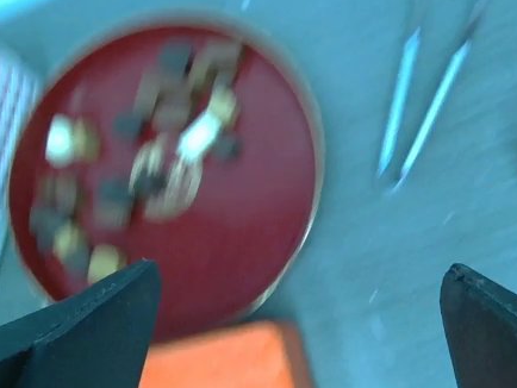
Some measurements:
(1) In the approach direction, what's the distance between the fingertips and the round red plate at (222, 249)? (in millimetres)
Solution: 187 mm along the approach axis.
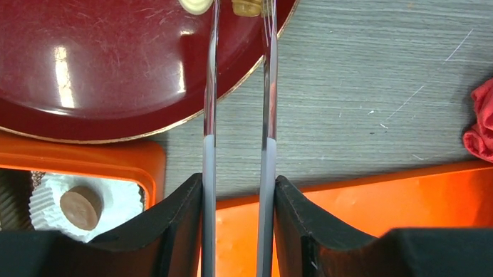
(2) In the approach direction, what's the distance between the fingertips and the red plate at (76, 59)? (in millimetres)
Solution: 102 mm along the approach axis.
